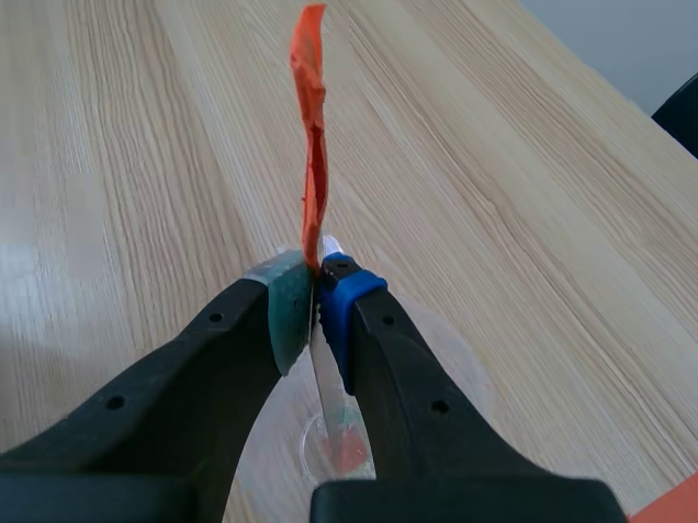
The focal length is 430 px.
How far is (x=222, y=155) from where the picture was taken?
1.053ft

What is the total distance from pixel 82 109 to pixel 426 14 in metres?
0.346

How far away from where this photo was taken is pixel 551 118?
38.3 cm

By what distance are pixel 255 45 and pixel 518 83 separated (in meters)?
0.251

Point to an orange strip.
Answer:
(312,140)

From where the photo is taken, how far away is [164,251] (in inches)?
10.80

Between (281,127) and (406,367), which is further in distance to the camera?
(281,127)

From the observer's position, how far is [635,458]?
23.5cm

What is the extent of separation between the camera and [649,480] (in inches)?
9.03

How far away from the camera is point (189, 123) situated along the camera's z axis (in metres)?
0.334

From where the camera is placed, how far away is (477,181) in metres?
0.333

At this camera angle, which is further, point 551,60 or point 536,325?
point 551,60

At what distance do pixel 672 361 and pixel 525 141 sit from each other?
20.0cm

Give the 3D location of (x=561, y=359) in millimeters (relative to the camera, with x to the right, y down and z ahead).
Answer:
(131, 60, 262)

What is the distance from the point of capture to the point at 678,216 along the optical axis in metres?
0.336

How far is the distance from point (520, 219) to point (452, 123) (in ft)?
0.352

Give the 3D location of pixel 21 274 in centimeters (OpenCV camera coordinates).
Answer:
(-19.6, 0.8, 25.6)
